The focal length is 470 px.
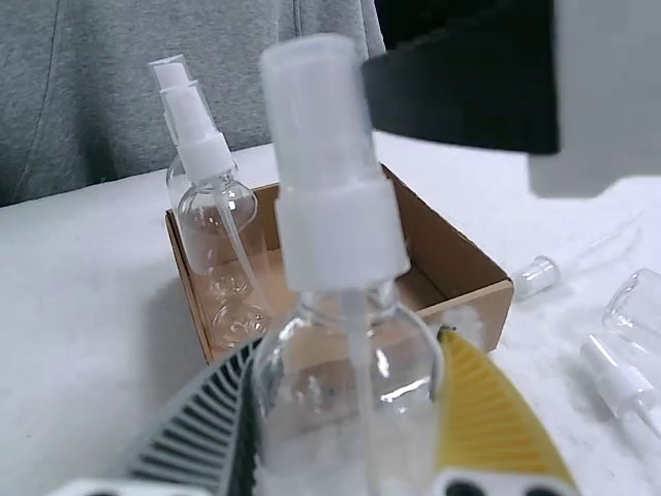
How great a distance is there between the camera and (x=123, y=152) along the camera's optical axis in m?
0.449

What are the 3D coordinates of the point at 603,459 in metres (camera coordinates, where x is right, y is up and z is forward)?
(0.125, -0.097, 0.214)

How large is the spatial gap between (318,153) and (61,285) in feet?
0.970

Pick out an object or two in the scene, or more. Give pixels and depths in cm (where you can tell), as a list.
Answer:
- clear held bottle (346, 393)
- capless bottle (635, 309): 28.8 cm

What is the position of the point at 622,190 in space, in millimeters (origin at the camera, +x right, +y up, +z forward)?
(243, 48, 392)

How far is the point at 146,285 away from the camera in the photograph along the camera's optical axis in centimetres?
32.8

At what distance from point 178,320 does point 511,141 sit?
26.5 cm

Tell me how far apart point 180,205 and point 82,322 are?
0.422 ft

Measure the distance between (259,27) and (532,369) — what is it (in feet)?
1.203

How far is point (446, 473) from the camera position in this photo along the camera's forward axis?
10.2 centimetres

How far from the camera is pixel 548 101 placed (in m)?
0.066

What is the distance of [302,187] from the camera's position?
0.380 ft

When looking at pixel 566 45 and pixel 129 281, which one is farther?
pixel 129 281

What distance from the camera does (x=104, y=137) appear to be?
44.1 cm

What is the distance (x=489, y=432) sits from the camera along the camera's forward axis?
0.116 m

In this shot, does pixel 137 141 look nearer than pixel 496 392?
No

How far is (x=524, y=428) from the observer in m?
0.117

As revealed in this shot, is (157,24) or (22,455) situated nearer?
(22,455)
